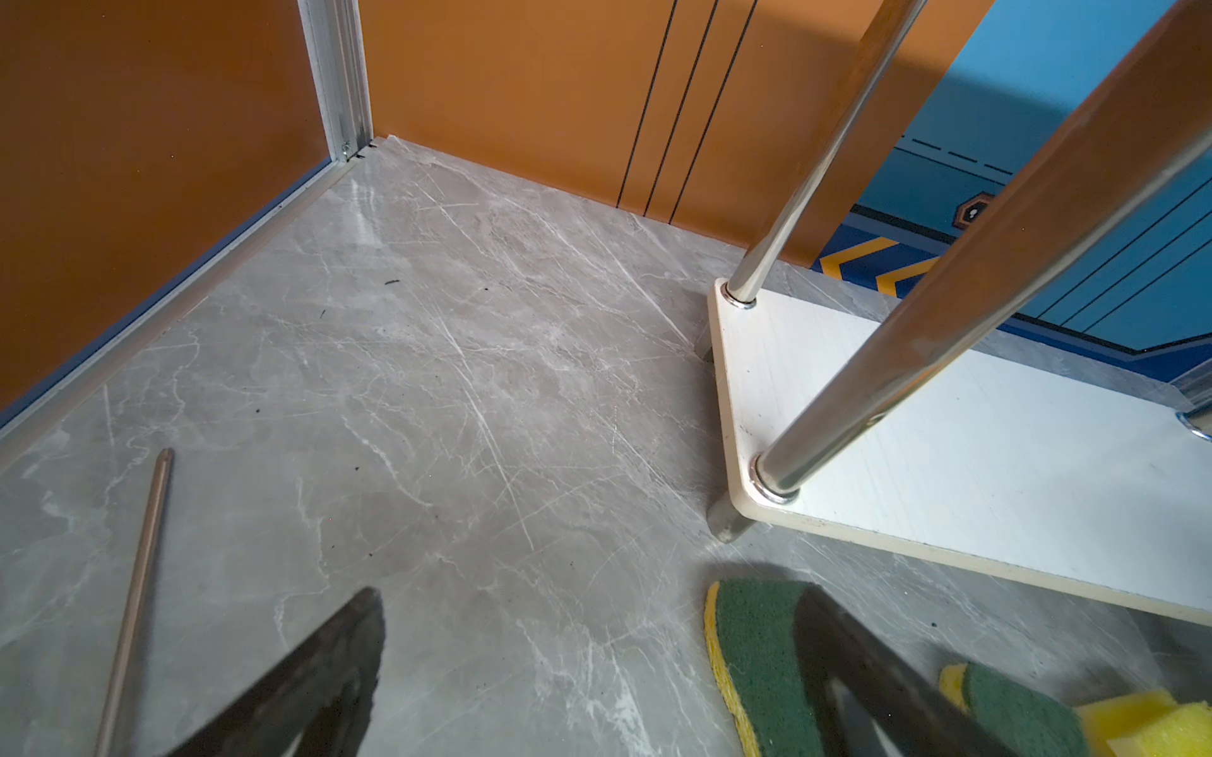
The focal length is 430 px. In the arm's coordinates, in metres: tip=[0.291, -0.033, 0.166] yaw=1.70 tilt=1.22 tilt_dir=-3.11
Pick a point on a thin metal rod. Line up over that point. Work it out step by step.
Thin metal rod: at (134, 603)
Where the gripper would land: (506, 712)
Error right in the picture ≈ -0.175 m
Error up in the picture ≈ 0.036 m
Picture right, in the arm's axes = (cos(yaw), sin(yaw)) = (cos(1.70), sin(1.70)) = (-0.129, 0.992)
Picture up, in the arm's axes = (-sin(yaw), cos(yaw)) = (-0.992, -0.129)
Move = error right * picture right + error up * picture up = -0.175 * (-0.129, 0.992) + 0.036 * (-0.992, -0.129) = (-0.013, -0.178) m
New position = tip + move = (0.291, -0.033) + (-0.013, -0.178) = (0.278, -0.211) m
Length of the move = sqrt((-0.013)^2 + (-0.178)^2) = 0.178 m
Already lined up (within 0.02 m)? 0.178 >= 0.02, so no
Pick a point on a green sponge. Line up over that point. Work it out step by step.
Green sponge: at (755, 655)
Where the gripper would land: (506, 712)
Error right in the picture ≈ 0.125 m
Error up in the picture ≈ 0.021 m
Picture right, in the arm's axes = (cos(yaw), sin(yaw)) = (cos(1.70), sin(1.70)) = (-0.129, 0.992)
Picture up, in the arm's axes = (-sin(yaw), cos(yaw)) = (-0.992, -0.129)
Move = error right * picture right + error up * picture up = 0.125 * (-0.129, 0.992) + 0.021 * (-0.992, -0.129) = (-0.037, 0.121) m
New position = tip + move = (0.291, -0.033) + (-0.037, 0.121) = (0.254, 0.088) m
Length of the move = sqrt((-0.037)^2 + 0.121^2) = 0.127 m
Already lined up (within 0.02 m)? 0.127 >= 0.02, so no
